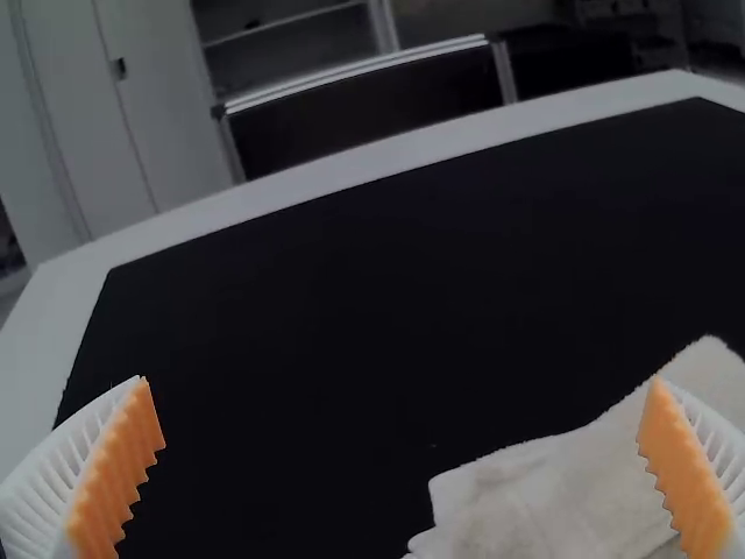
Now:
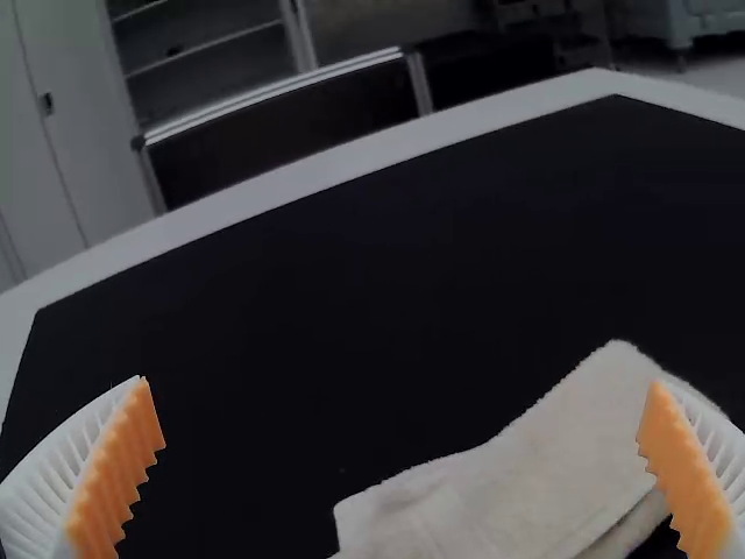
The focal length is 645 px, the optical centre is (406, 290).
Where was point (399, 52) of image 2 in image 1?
[485, 40]
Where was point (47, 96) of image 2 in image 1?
[120, 61]
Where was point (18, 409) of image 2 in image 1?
[80, 369]
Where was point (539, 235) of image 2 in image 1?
[623, 230]
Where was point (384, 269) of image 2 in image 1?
[470, 253]
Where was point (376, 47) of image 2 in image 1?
[460, 33]
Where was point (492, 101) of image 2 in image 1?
[577, 95]
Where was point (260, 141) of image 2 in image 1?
[341, 118]
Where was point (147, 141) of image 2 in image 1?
[227, 110]
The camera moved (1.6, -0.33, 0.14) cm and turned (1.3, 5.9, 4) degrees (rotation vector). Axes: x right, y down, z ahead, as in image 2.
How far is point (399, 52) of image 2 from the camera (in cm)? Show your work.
In image 1: (485, 40)
Lens distortion: too large to triangulate
Depth by eye ~ 165.3 cm
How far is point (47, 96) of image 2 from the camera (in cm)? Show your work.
In image 1: (120, 61)
Lens distortion: too large to triangulate
Depth by eye ~ 291.5 cm
